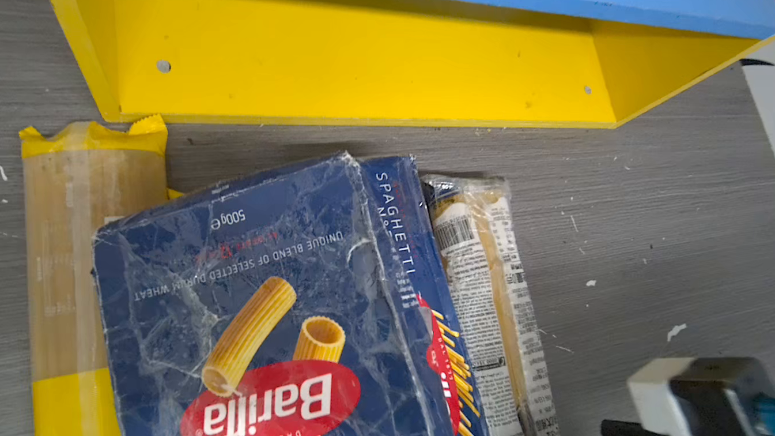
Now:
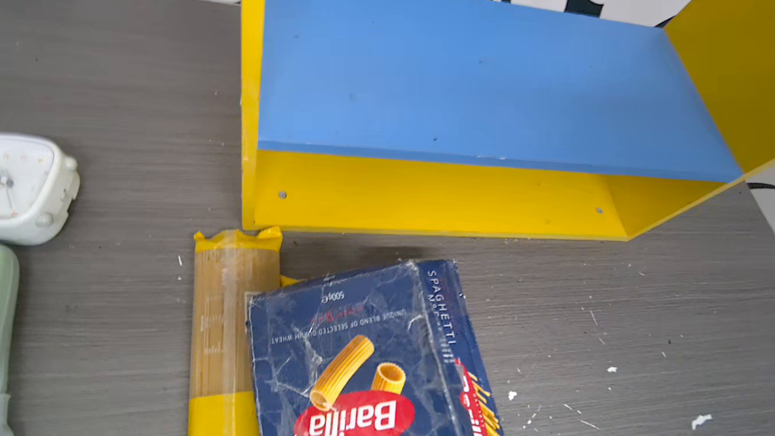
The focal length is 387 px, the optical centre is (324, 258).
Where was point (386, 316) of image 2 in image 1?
[314, 243]
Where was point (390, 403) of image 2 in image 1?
[323, 379]
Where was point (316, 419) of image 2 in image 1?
[212, 410]
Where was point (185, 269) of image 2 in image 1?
[13, 186]
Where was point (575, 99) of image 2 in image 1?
out of view
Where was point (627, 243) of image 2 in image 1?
[614, 131]
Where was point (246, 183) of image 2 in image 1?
[73, 31]
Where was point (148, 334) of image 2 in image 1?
out of view
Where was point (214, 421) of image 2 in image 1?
[68, 413]
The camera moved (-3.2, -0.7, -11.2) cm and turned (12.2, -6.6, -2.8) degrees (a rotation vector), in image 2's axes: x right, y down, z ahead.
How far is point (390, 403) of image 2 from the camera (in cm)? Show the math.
Same point in image 1: (323, 379)
Lens distortion: small, but non-square pixels can throw off triangulation
Depth by eye ≈ 27.4 cm
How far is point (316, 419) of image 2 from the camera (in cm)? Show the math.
Same point in image 1: (212, 410)
Lens distortion: small, but non-square pixels can throw off triangulation
Depth by eye ≈ 28.3 cm
